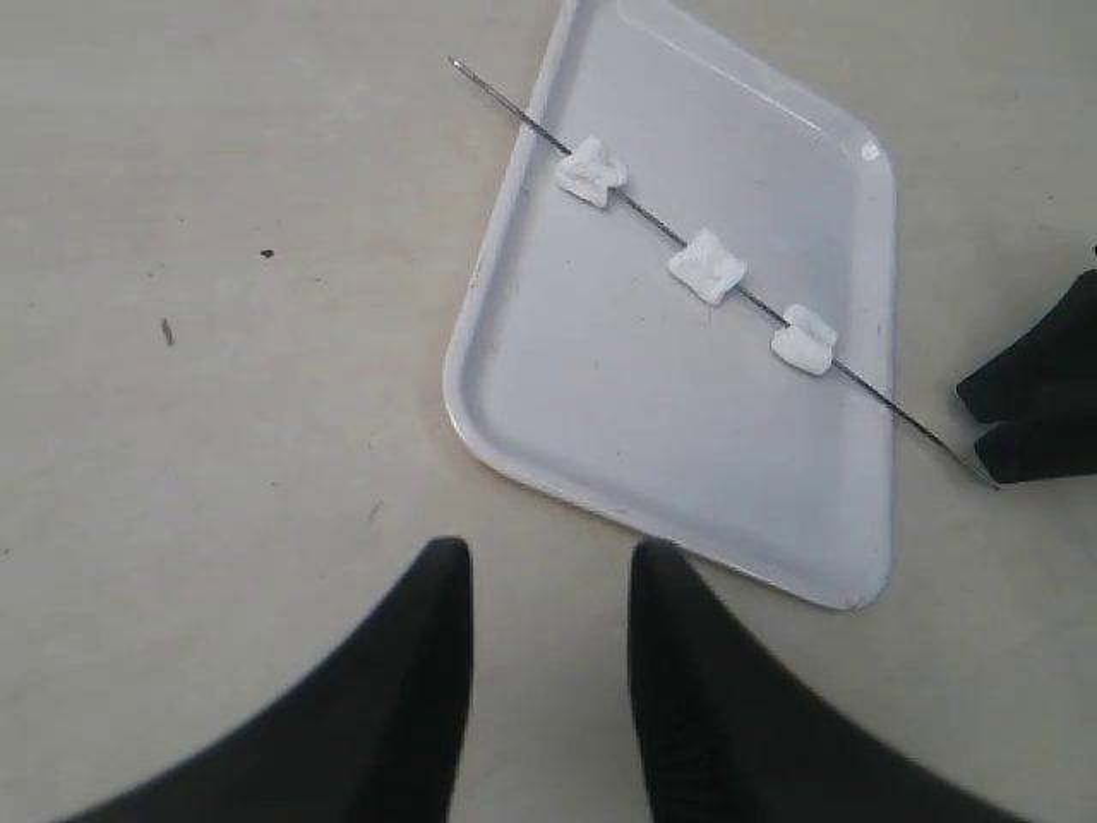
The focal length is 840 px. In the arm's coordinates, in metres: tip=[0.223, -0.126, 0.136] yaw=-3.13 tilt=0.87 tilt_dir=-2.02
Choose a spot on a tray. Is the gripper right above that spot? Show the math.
Tray: pixel (516, 431)
Where the gripper would land: (311, 660)
Offset right in the picture ~ 0.062 m
Offset up in the picture ~ 0.077 m
Picture right, in the arm's axes = (cos(yaw), sin(yaw)) = (cos(-3.13), sin(-3.13)) = (-1.000, -0.012)
Picture up, in the arm's axes = (-sin(yaw), cos(yaw)) = (0.012, -1.000)
Move = offset right * picture right + offset up * picture up = 0.062 * (-1.000, -0.012) + 0.077 * (0.012, -1.000) = (-0.061, -0.078) m
New position = tip + move = (0.223, -0.126) + (-0.061, -0.078) = (0.162, -0.204) m
Distance to move = sqrt((-0.061)**2 + (-0.078)**2) = 0.099 m
Lined up (within 0.02 m)? 0.099 >= 0.02, so no
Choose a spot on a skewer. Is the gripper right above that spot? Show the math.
Skewer: pixel (652, 222)
Where the gripper would land: (311, 660)
Offset right in the picture ~ 0.125 m
Offset up in the picture ~ 0.182 m
Picture right, in the arm's axes = (cos(yaw), sin(yaw)) = (cos(-3.13), sin(-3.13)) = (-1.000, -0.012)
Picture up, in the arm's axes = (-sin(yaw), cos(yaw)) = (0.012, -1.000)
Move = offset right * picture right + offset up * picture up = 0.125 * (-1.000, -0.012) + 0.182 * (0.012, -1.000) = (-0.123, -0.183) m
New position = tip + move = (0.223, -0.126) + (-0.123, -0.183) = (0.100, -0.309) m
Distance to move = sqrt((-0.123)**2 + (-0.183)**2) = 0.220 m
Lined up (within 0.02 m)? 0.220 >= 0.02, so no
